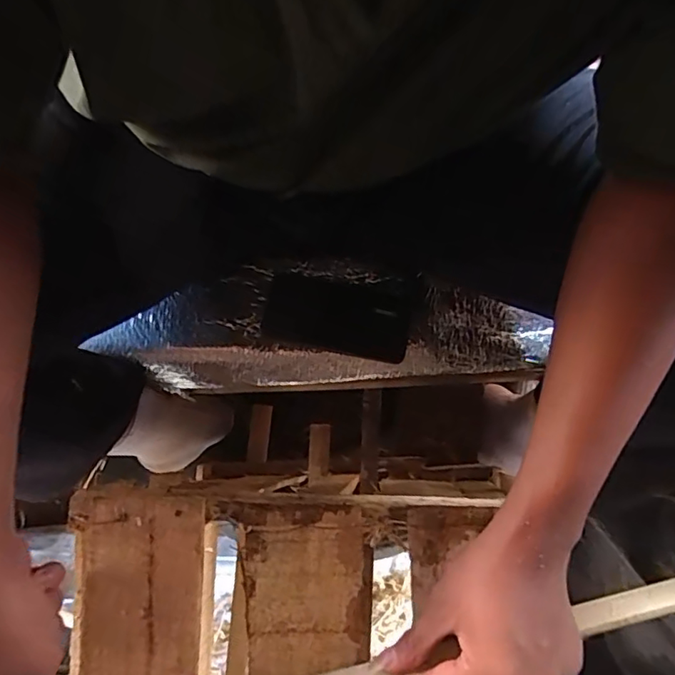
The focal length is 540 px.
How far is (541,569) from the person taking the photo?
328mm

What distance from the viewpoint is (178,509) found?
396 mm

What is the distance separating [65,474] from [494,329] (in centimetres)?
46.3

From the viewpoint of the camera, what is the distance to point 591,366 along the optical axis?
1.100 ft

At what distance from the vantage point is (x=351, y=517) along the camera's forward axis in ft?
1.279

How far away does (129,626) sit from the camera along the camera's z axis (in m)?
0.389

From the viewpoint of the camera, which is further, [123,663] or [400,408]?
[400,408]

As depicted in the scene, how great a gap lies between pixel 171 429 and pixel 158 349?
0.102m

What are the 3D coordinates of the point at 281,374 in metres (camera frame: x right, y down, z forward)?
(-0.061, 0.041, 0.595)

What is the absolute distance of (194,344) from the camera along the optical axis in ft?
1.909

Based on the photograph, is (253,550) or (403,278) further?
(403,278)

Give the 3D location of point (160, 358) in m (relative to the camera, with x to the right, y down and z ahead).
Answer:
(-0.190, 0.022, 0.581)

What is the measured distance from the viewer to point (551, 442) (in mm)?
342

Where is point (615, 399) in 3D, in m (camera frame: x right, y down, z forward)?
(0.171, 0.038, 0.333)

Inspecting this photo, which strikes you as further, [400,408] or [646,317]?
[400,408]

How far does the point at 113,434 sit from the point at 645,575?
651mm

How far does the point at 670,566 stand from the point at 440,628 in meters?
0.461

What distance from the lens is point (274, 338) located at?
592 millimetres

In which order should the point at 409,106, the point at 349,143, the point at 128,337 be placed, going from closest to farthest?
the point at 409,106, the point at 349,143, the point at 128,337

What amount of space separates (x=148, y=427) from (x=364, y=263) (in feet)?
0.985

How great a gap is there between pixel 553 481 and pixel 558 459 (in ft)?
0.046

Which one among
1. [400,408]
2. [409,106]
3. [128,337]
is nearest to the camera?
[409,106]

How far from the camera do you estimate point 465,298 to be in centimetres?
62.0
